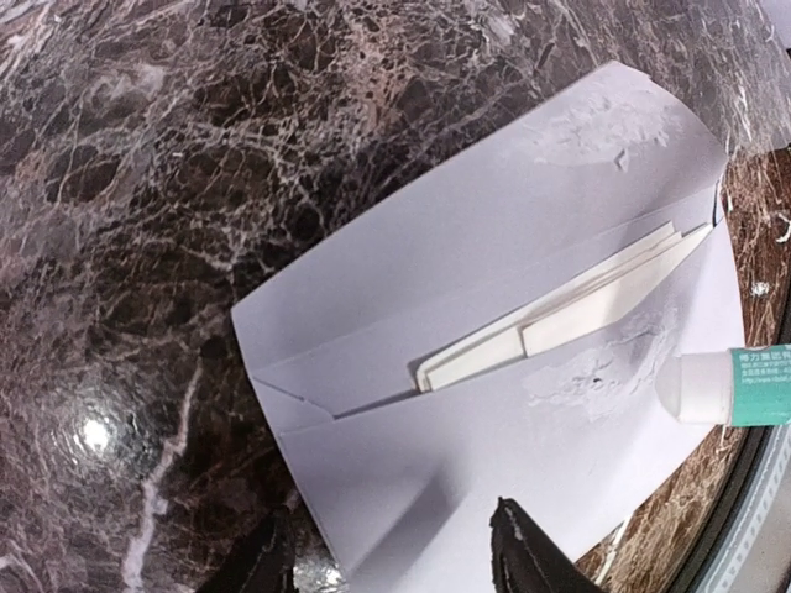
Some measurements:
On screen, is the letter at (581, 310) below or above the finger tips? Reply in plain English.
The letter at (581, 310) appears above the finger tips in the image.
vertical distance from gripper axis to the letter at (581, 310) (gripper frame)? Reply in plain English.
Nudge it 3.4 cm up.
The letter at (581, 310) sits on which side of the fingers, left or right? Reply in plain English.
Should be right.
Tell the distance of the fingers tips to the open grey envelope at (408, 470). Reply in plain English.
1.5 cm, roughly.
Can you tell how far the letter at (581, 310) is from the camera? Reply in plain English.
Approximately 12.1 cm.
